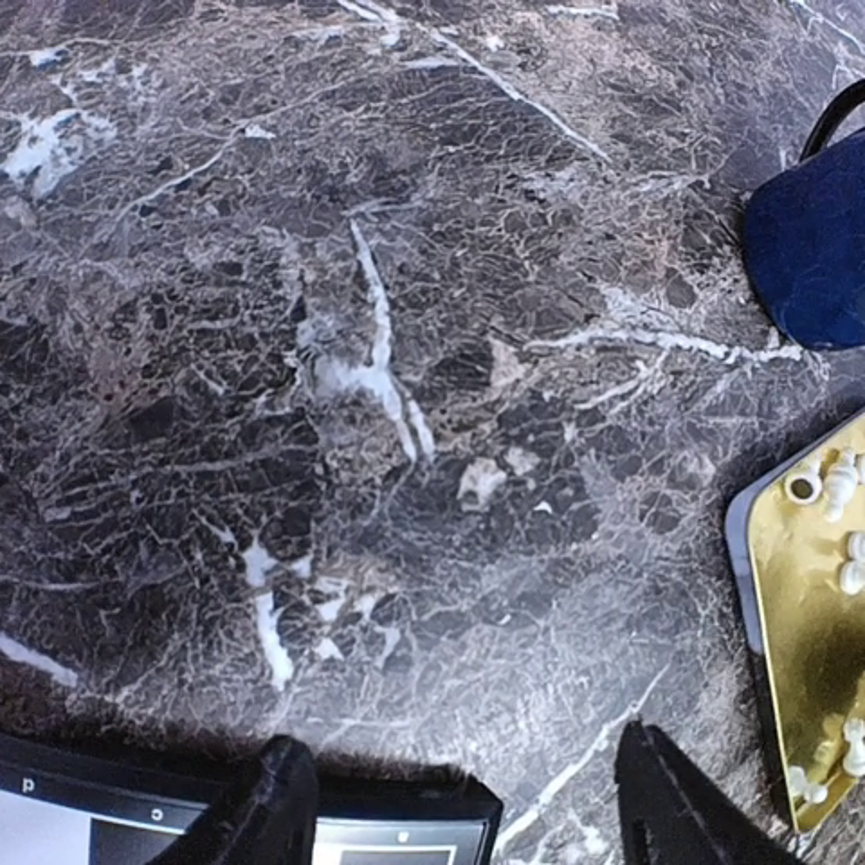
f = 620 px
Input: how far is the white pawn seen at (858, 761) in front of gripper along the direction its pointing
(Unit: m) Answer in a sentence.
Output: The remaining forward travel before the fingers are even with the white pawn seen at (858, 761) is 0.084 m.
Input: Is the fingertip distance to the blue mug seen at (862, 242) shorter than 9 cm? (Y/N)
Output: N
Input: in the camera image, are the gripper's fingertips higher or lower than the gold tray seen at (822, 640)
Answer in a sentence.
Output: In the camera image, the gripper's fingertips appear lower than the gold tray seen at (822, 640).
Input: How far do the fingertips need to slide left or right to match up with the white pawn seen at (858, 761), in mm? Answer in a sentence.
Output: The lateral move that lines the hand up with the white pawn seen at (858, 761) is 198 mm right.
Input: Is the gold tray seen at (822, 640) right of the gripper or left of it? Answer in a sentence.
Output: To reach the gold tray seen at (822, 640), the hand has to go right.
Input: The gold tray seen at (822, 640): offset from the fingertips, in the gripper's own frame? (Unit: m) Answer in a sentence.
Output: In the gripper frame, the offset from the fingertips to the gold tray seen at (822, 640) is 0.167 m right, 0.097 m down and 0.119 m forward.
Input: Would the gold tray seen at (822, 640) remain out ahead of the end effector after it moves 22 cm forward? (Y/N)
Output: N
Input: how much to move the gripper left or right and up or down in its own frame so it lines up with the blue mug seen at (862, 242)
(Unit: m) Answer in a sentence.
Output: The sideways and vertical offset from the gripper's axis to the blue mug seen at (862, 242) is 0.144 m right and 0.076 m up.
